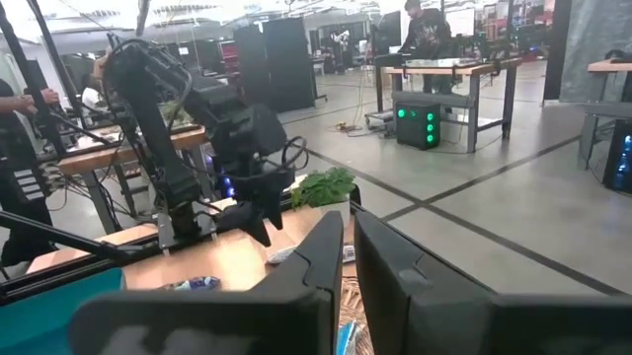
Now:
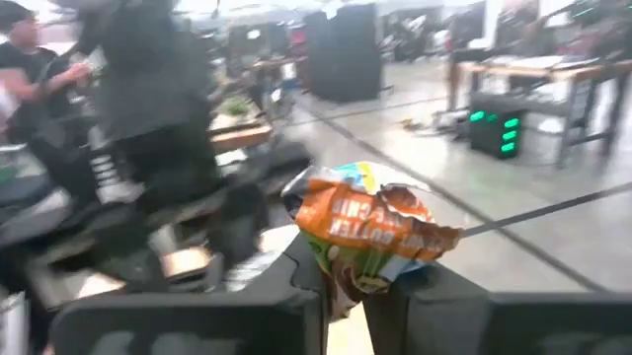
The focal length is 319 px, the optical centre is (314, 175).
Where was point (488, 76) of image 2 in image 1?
[406, 76]
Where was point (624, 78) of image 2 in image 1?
[511, 73]
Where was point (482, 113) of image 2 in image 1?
[404, 111]
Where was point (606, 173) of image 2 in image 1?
[508, 152]
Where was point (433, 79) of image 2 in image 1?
[362, 87]
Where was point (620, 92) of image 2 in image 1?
[509, 85]
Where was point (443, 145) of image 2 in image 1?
[375, 142]
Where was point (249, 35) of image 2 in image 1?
[178, 52]
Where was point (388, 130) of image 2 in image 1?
[325, 133]
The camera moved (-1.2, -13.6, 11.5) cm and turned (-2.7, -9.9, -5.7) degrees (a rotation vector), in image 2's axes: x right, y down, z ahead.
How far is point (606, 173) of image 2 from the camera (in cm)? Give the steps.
Same point in image 1: (508, 152)
Lens distortion: small
Corrected for the turn = (508, 152) rotated by (2.7, 9.9, 5.7) degrees = (597, 158)
Parallax in y = 158 − 173 = -15 px
Pixels from centre = 158 − 175 = -17 px
Depth = (focal length × move down − pixels from centre × move ahead) / parallax = (319 × (-13.6) − (-17) × 11.5) / (-15) = (-4338.4 − (-195.5)) / (-15) = -4142.9 / (-15) = 276.2 cm
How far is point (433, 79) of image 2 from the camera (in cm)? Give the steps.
Same point in image 1: (362, 87)
Lens distortion: small
Corrected for the turn = (362, 87) rotated by (2.7, 9.9, 5.7) degrees = (432, 75)
Parallax in y = 75 − 79 = -4 px, too small to triangulate
Depth by eye ≈ 549.1 cm
